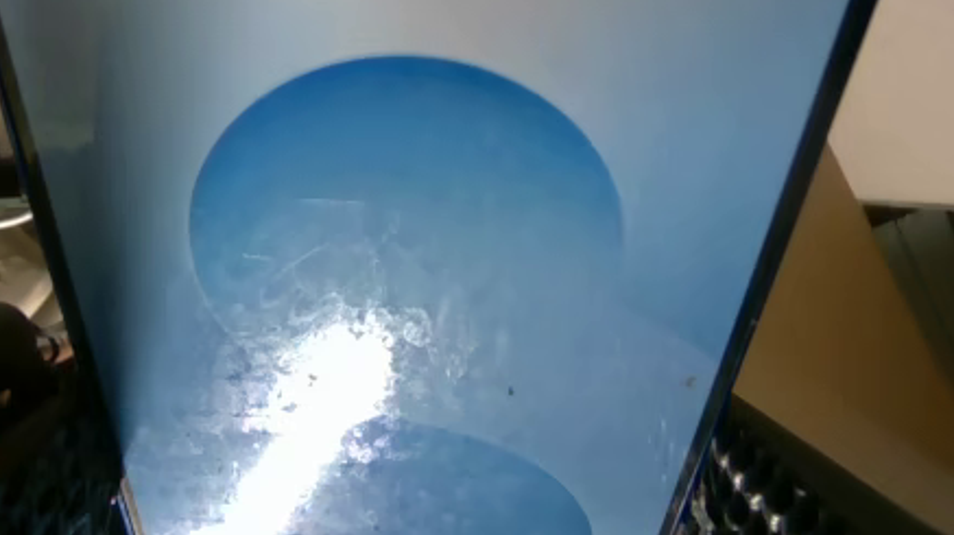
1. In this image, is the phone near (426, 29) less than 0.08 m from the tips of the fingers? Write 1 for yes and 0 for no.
1
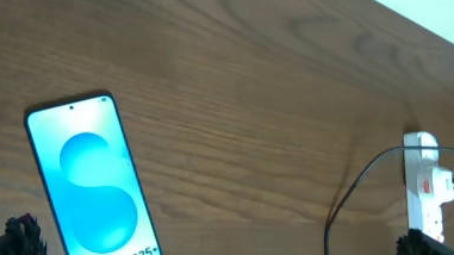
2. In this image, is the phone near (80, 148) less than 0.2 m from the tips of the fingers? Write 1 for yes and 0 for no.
0
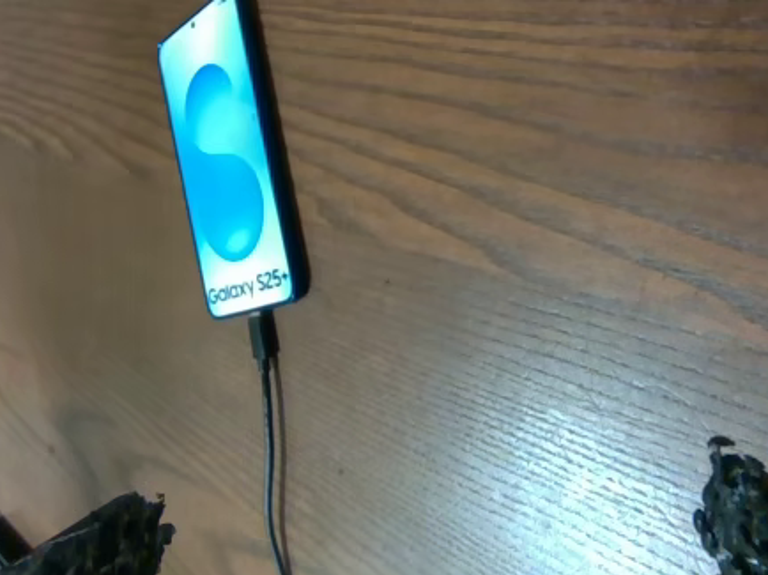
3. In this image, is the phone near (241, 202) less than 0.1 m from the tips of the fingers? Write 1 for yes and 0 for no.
0
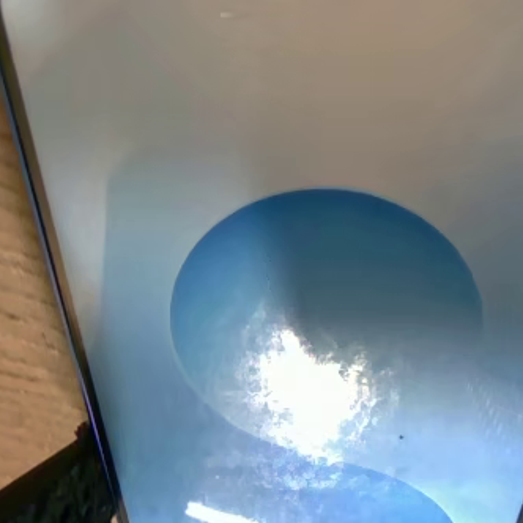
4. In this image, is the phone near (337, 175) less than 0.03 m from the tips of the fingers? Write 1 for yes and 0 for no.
0
